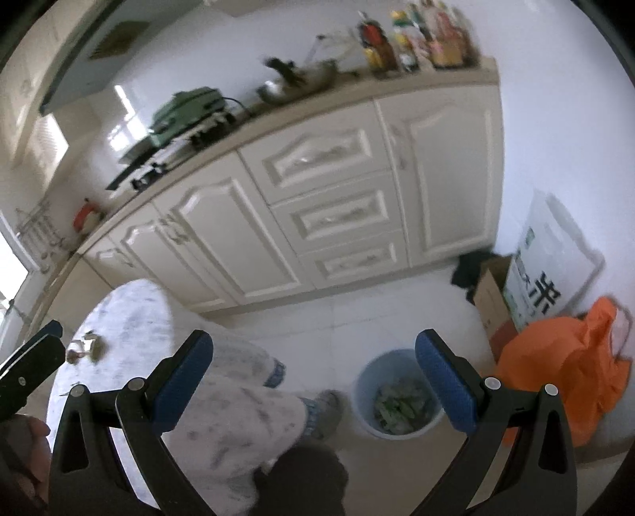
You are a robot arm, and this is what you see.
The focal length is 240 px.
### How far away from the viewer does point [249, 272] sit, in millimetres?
The depth is 976 millimetres.

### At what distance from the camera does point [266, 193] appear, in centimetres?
I'd estimate 72.1 centimetres.

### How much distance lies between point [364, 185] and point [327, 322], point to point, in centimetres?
Around 57.7 centimetres, point to point.

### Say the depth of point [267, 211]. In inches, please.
Maybe 30.3 inches.

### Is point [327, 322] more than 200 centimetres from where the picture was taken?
No.

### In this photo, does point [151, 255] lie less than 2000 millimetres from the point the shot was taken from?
Yes.

